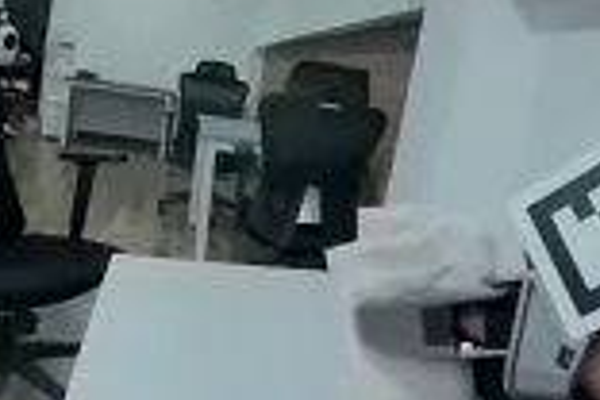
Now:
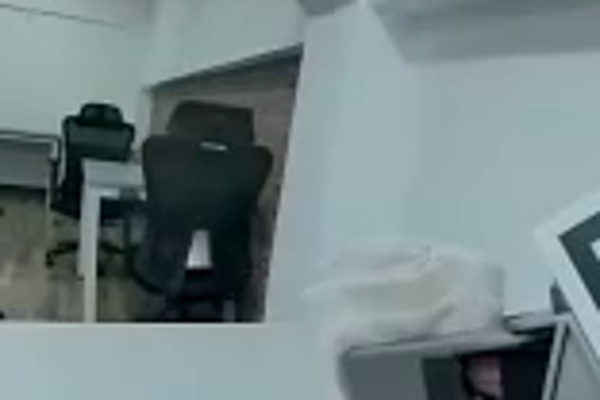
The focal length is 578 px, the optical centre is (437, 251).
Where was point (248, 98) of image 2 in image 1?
[365, 60]
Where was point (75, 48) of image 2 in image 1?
[192, 7]
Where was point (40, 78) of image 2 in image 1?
[157, 35]
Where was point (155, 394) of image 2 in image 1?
[290, 332]
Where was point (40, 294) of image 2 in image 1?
[152, 239]
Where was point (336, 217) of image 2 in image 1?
[451, 180]
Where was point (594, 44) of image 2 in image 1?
out of view
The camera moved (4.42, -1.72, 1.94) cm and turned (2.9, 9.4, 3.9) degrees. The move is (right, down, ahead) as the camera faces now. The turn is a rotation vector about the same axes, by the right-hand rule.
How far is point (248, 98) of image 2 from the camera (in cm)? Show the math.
Match in image 1: (365, 60)
Lens distortion: too large to triangulate
Estimated depth ≈ 304.5 cm
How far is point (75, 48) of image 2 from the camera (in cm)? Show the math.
Match in image 1: (192, 7)
Lens distortion: too large to triangulate
Estimated depth ≈ 484.4 cm
